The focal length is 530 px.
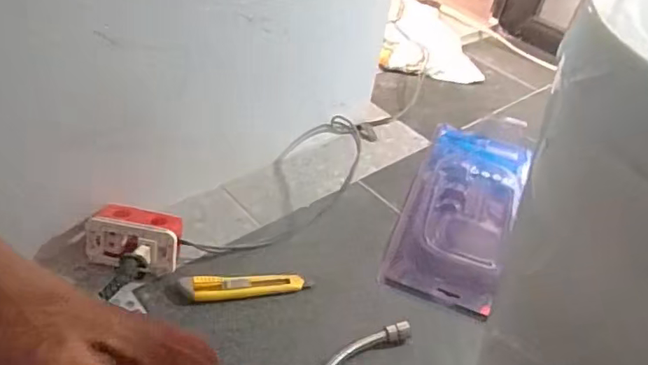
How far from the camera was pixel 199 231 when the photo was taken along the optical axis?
2.392ft

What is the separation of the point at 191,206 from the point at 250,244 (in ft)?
0.365

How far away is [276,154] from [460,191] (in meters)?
0.291

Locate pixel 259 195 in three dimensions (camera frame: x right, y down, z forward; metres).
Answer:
(-0.097, 0.020, 0.796)

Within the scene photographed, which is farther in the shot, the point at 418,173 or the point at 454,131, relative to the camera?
the point at 454,131

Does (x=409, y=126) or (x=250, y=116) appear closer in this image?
(x=250, y=116)

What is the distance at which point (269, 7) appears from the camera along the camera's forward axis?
2.232 ft

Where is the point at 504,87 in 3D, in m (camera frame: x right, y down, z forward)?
(0.403, -0.213, 1.187)

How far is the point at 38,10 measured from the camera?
515 mm

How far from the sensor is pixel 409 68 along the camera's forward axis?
115.2 cm

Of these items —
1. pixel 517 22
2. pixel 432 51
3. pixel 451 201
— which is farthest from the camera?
pixel 517 22

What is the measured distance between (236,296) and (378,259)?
197mm

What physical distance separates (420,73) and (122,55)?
731 mm

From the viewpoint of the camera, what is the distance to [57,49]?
0.546 m

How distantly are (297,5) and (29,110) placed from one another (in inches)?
14.12

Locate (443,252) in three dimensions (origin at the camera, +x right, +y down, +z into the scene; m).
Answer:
(0.163, 0.095, 0.722)

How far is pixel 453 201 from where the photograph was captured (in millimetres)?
788

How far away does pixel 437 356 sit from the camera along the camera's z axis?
614 mm

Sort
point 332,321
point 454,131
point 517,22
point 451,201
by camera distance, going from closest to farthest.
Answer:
point 332,321
point 451,201
point 454,131
point 517,22

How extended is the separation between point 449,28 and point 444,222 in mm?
734

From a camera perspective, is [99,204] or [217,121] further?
[217,121]

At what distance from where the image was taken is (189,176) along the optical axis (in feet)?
2.357

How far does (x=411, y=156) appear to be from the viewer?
36.61 inches
